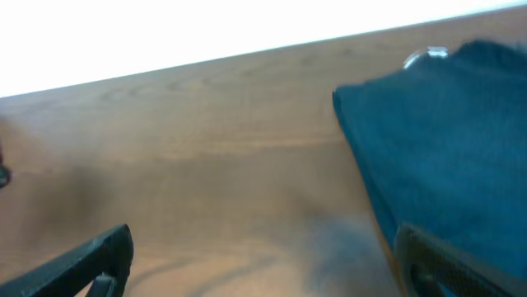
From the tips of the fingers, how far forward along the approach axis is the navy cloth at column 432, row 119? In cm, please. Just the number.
27.5

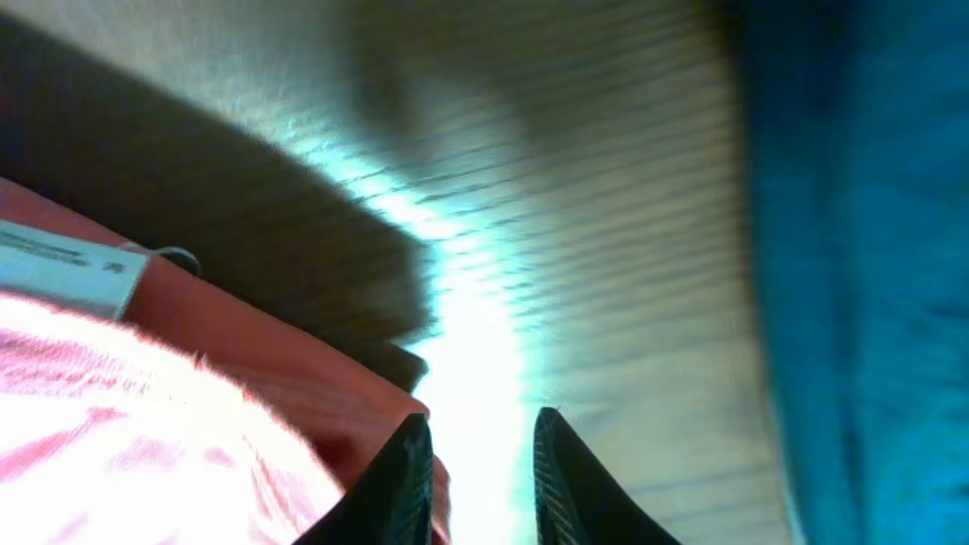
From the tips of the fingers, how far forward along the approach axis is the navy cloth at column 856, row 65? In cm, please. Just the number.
2.9

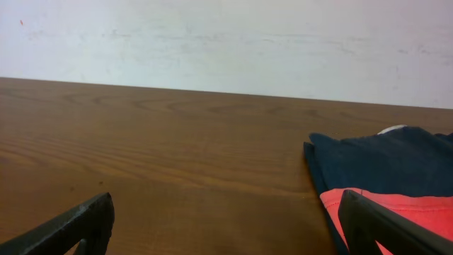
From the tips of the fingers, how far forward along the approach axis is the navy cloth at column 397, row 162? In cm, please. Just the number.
19.8

